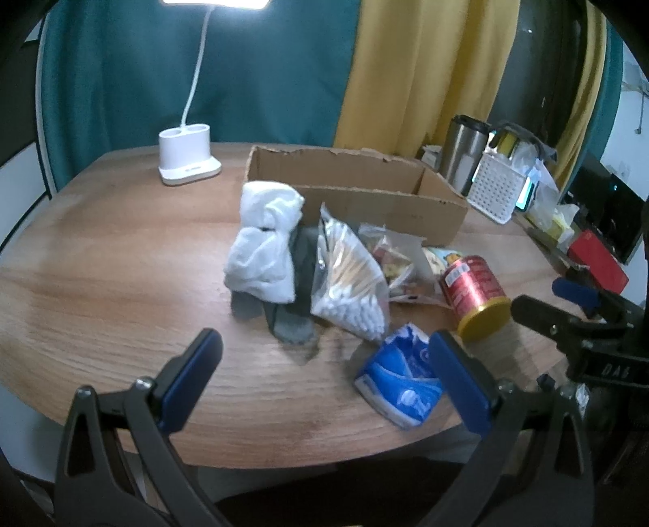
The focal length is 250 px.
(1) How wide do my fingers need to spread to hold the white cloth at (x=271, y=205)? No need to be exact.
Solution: Around 5 centimeters.
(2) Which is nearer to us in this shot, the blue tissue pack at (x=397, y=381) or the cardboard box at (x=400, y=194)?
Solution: The blue tissue pack.
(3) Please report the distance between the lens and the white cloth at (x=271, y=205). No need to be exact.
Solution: Around 18 centimeters.
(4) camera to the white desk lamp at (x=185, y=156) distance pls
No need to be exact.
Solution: Around 33 centimeters.
